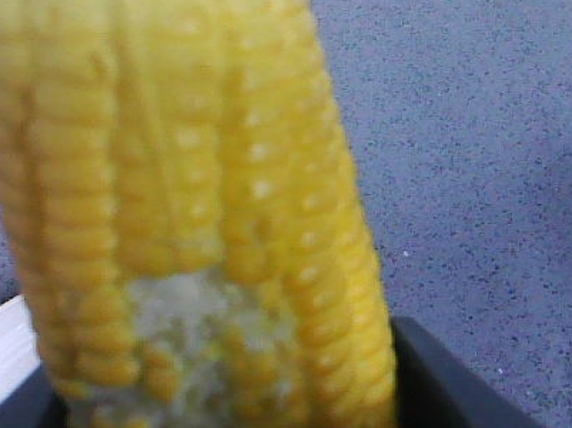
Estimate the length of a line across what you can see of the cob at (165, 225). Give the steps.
Real size ≈ 4.5 cm
Opposite edges: (16, 263), (355, 178)
Size in the image = √((355 − 16)² + (263 − 178)²) = 349 px
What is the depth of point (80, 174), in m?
0.08
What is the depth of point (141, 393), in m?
0.09
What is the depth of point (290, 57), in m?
0.08
